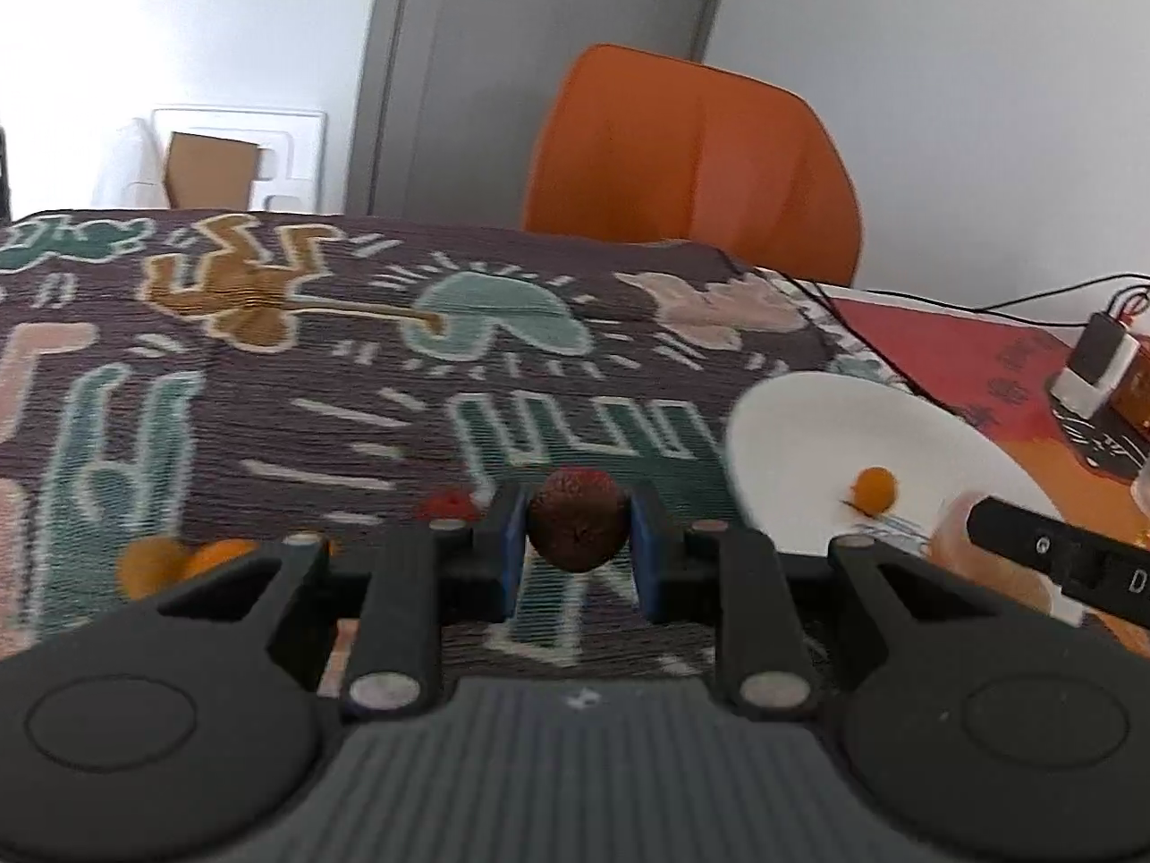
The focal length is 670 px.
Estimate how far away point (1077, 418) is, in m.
0.531
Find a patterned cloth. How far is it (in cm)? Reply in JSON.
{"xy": [94, 384], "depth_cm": 25.9}
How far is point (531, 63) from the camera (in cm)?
160.9
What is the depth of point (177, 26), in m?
1.268
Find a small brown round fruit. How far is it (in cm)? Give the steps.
Position in the image: (580, 509)
Opposite edges: (578, 468), (578, 571)
Span in pixels = 571 - 468 = 103 px
Physical span: about 2.2 cm
Distance from the camera = focal length * physical span / span in pixels = 670 * 2.2 / 103 = 14.3 cm
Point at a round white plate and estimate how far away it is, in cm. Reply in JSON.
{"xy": [804, 433], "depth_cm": 34.0}
